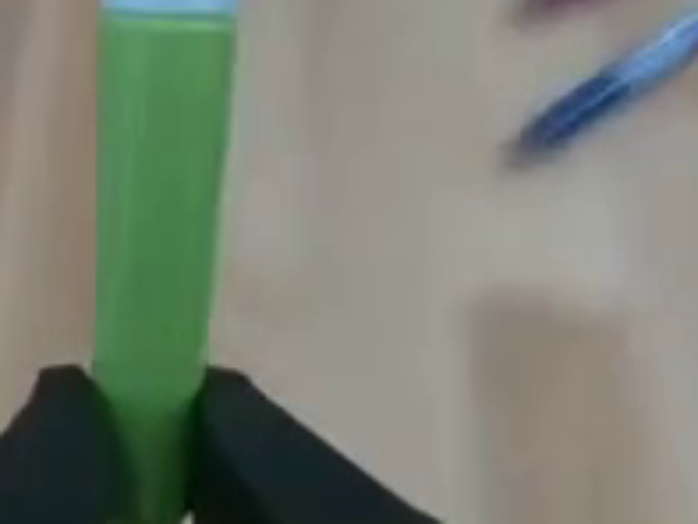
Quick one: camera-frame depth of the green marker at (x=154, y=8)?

87 millimeters.

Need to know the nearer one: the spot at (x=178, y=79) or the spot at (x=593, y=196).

The spot at (x=178, y=79).

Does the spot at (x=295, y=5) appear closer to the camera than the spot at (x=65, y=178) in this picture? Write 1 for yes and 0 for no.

0

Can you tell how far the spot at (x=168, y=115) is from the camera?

90 millimeters.

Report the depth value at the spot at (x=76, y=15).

350 millimeters.

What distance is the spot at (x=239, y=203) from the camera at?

330 millimeters.

